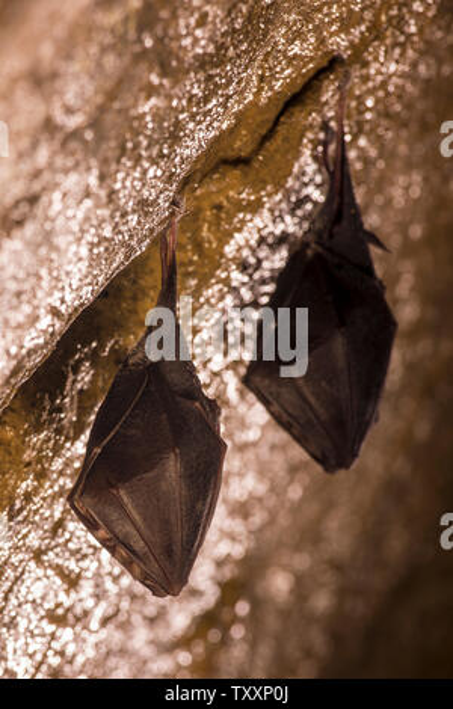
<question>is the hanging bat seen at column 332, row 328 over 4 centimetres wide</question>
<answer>no</answer>
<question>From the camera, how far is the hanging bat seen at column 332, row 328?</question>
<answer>I'd estimate 22.6 centimetres.</answer>
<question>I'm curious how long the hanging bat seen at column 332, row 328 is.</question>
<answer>Around 7.3 centimetres long.</answer>
